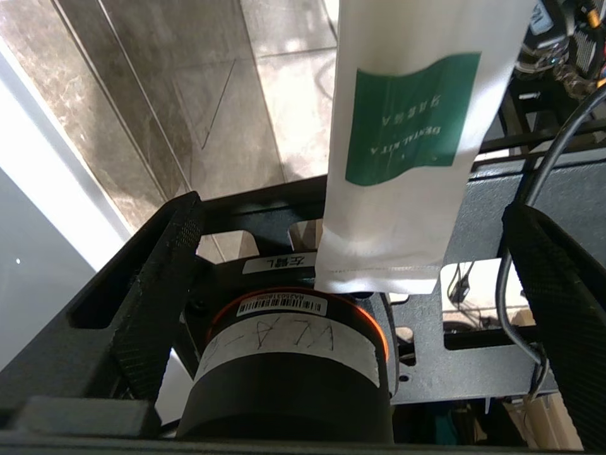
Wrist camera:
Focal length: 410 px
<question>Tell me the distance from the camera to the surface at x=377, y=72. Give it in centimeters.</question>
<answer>8.0 cm</answer>
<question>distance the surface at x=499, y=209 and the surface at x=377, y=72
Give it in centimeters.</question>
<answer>11.5 cm</answer>
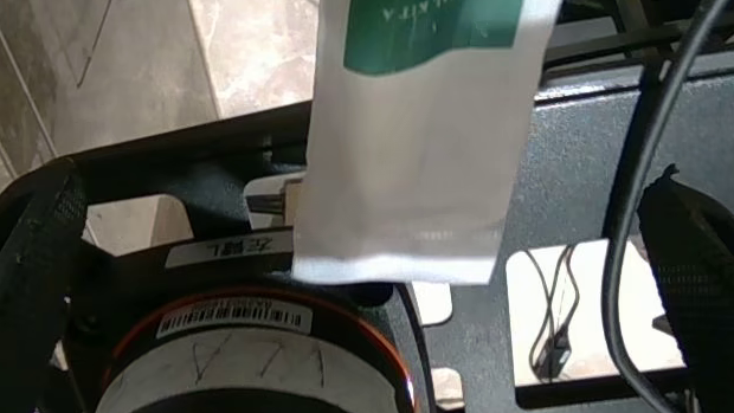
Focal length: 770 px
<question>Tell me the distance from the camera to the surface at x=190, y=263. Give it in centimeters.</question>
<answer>19.7 cm</answer>
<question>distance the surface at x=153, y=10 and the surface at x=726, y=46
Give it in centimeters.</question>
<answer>79.3 cm</answer>
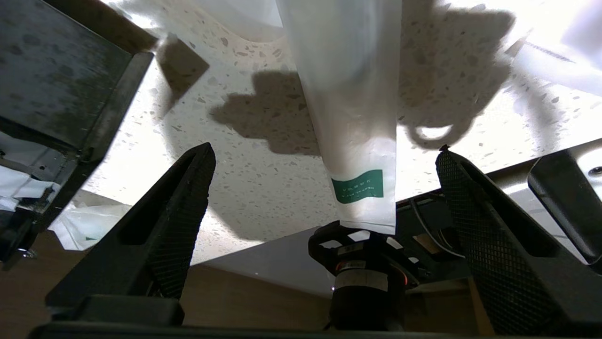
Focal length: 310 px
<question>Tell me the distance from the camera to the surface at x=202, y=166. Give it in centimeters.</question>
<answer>11.2 cm</answer>
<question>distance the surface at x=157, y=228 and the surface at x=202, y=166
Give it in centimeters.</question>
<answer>3.4 cm</answer>
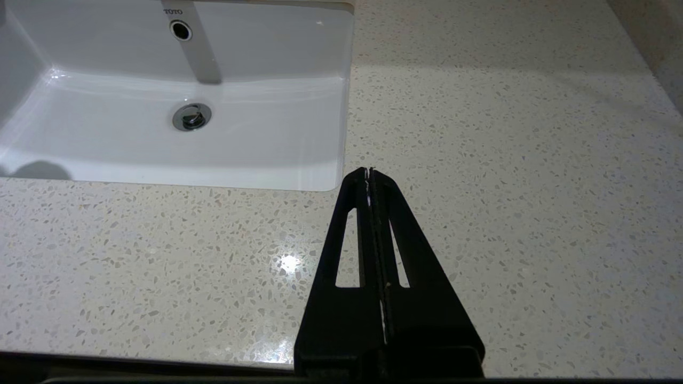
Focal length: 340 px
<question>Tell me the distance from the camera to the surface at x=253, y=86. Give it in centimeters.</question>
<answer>44.2 cm</answer>
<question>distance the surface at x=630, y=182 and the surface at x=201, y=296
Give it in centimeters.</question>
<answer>37.8 cm</answer>
